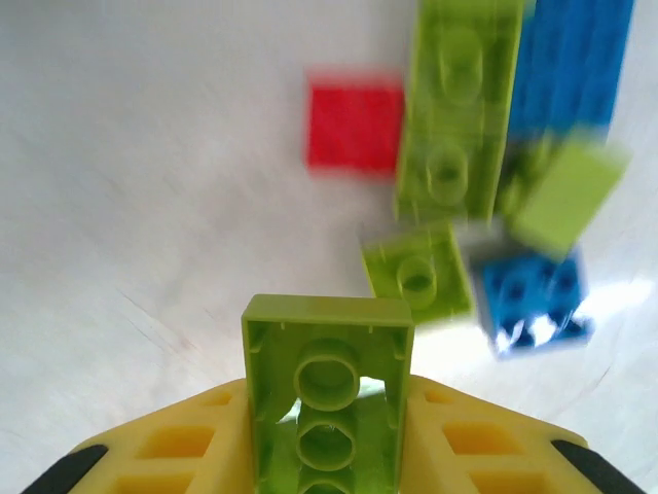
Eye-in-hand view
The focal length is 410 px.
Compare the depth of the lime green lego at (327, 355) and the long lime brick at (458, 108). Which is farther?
The long lime brick
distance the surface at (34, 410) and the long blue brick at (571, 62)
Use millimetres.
260 mm
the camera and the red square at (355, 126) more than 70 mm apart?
Yep
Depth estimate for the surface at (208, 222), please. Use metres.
0.166 m
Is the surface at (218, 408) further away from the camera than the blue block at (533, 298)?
Nope
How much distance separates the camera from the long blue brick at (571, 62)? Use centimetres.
12.3 cm
